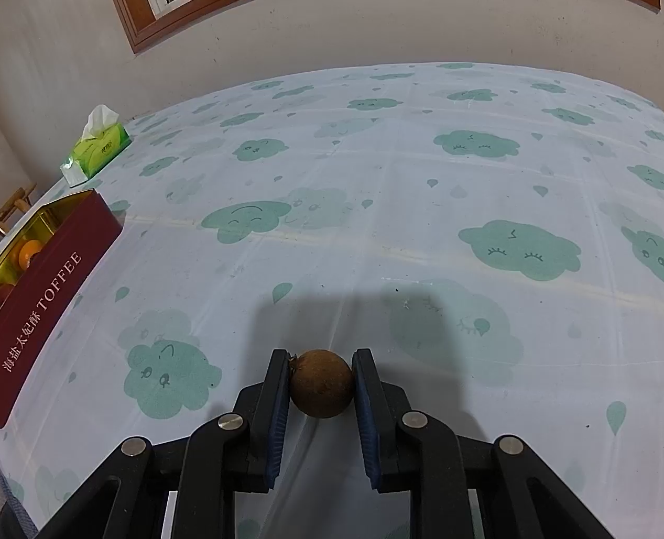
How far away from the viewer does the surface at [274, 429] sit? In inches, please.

3.1 inches

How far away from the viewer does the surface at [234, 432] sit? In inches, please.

2.8 inches

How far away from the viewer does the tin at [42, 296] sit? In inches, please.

7.1 inches

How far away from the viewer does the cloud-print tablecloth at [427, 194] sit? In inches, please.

7.7 inches

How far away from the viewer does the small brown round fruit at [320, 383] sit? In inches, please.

4.1 inches

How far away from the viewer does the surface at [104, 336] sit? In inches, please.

6.7 inches

